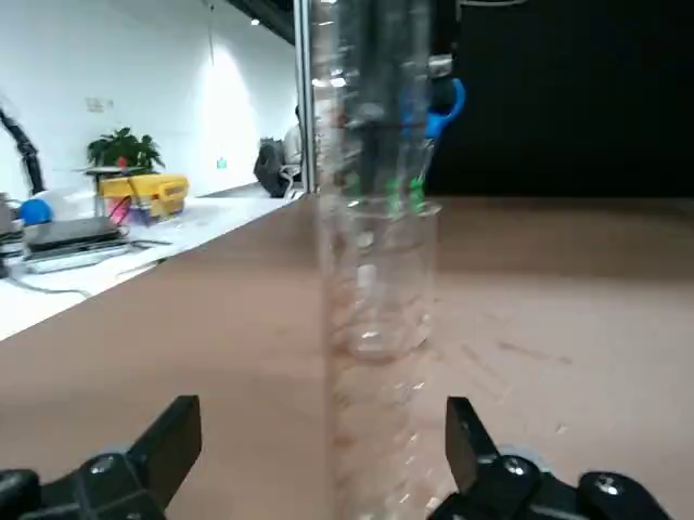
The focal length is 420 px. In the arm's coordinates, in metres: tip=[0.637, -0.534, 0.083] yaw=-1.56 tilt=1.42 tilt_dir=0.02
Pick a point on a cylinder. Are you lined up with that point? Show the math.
Cylinder: at (362, 326)
Spot straight below the gripper: below the picture
Offset right in the picture ~ 0.015 m
Offset up in the picture ~ 0.235 m
Picture right, in the arm's axes = (cos(yaw), sin(yaw)) = (cos(-1.56), sin(-1.56)) = (0.011, -1.000)
Picture up, in the arm's axes = (-sin(yaw), cos(yaw)) = (1.000, 0.011)
Move = offset right * picture right + offset up * picture up = 0.015 * (0.011, -1.000) + 0.235 * (1.000, 0.011) = (0.235, -0.012) m
Target = tip + move = (0.637, -0.534) + (0.235, -0.012) = (0.872, -0.546) m
Distance to move = sqrt(0.235**2 + (-0.012)**2) = 0.235 m
Lined up (within 0.02 m)? 0.235 >= 0.02, so no
